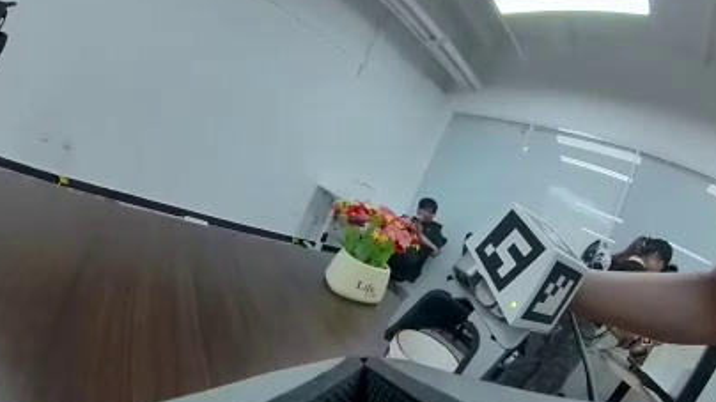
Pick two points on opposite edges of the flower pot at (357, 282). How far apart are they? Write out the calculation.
Physical span ~ 11.7 cm
Opposite edges: (328, 268), (384, 290)
Span in pixels = sqrt((384 - 328)**2 + (290 - 268)**2) = 60 px
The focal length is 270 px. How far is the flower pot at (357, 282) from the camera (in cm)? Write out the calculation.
Distance from the camera = focal length * physical span / span in pixels = 270 * 11.7 / 60 = 52.6 cm
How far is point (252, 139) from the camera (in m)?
2.304
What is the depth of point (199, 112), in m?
1.966
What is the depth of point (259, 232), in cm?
269.0
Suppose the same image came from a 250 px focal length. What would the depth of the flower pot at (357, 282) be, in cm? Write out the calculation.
Distance from the camera = focal length * physical span / span in pixels = 250 * 11.7 / 60 = 48.8 cm
